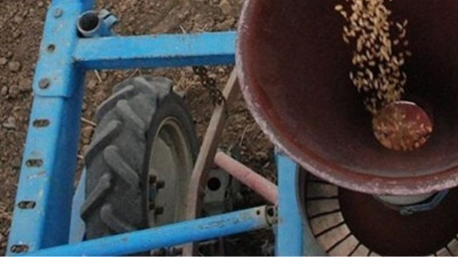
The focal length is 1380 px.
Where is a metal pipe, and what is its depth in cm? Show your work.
Location: (209, 151)
Edge pixels: (181, 253), (233, 70)
Apparent size = √((233 − 181)² + (253 − 70)²) = 190 px
Real size ≈ 21.1 cm
Distance = focal length × real size / apparent size = 1380 × 21.1 / 190 = 153.3 cm
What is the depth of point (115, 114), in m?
1.484
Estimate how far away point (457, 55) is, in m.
1.299
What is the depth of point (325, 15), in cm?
125.8
